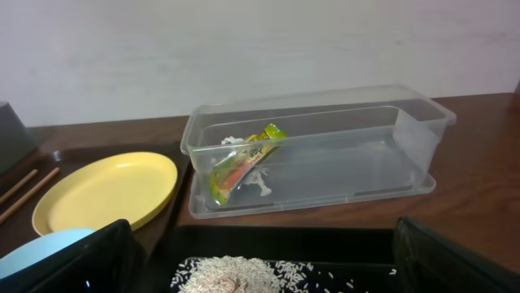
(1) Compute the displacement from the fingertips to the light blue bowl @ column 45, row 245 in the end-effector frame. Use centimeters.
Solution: left: 21.2; down: 12.8; forward: 12.2
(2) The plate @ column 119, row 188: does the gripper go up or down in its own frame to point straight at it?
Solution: down
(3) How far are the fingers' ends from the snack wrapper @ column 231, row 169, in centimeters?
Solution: 24.1
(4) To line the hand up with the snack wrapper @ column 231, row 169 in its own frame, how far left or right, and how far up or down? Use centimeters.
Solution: left: 3.4; down: 9.5
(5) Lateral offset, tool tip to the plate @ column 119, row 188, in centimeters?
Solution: left: 21.1
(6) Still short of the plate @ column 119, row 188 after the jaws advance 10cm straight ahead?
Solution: yes
